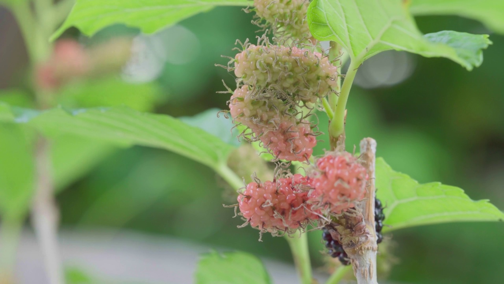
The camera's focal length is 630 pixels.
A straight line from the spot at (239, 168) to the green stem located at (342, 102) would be 7.5 cm long.
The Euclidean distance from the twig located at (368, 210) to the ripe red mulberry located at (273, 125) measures 2.8 cm.
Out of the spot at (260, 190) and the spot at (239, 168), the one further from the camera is the spot at (239, 168).
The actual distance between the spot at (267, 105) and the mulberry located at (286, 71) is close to 0.8 cm.
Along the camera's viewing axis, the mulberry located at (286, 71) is 12.3 cm out.
